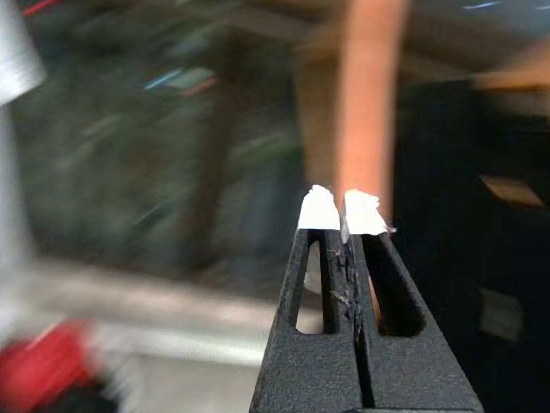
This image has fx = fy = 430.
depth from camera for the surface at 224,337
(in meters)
It's about 1.324m away.
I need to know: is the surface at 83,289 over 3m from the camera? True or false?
False.
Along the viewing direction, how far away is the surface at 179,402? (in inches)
It's roughly 51.5in from the lens.
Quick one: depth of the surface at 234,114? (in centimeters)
Roughly 96.9cm from the viewpoint.
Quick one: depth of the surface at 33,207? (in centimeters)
120.5cm, roughly.
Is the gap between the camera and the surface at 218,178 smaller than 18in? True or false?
False.
